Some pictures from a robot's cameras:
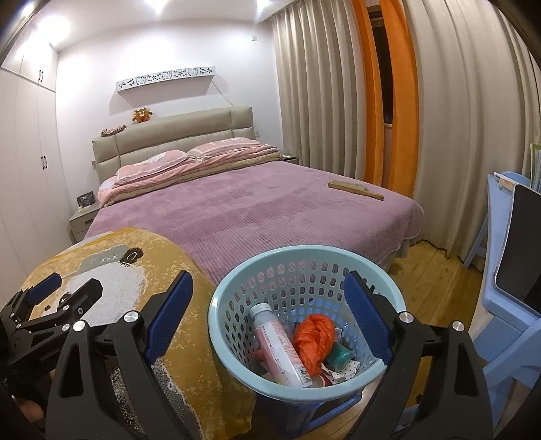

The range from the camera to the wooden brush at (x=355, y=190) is 1.05 metres.
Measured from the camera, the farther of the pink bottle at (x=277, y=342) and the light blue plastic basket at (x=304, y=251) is the light blue plastic basket.
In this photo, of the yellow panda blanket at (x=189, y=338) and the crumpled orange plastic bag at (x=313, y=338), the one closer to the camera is the yellow panda blanket.
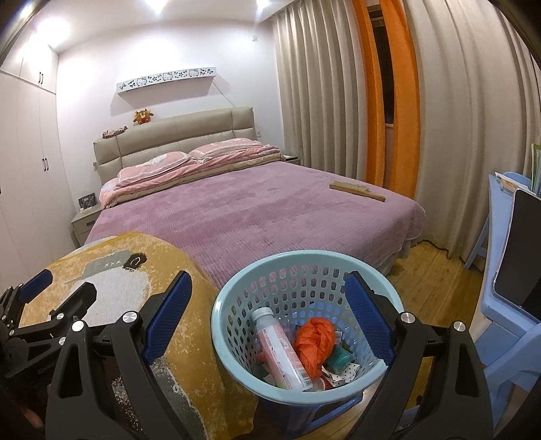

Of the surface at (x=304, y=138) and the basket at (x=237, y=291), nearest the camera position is the basket at (x=237, y=291).
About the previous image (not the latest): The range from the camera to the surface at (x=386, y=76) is 1.24 metres.
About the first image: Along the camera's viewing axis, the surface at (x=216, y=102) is 2.17 metres out.
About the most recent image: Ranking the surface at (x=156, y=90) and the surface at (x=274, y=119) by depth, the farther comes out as the surface at (x=274, y=119).
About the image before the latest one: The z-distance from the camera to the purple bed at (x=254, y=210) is 0.95 metres.
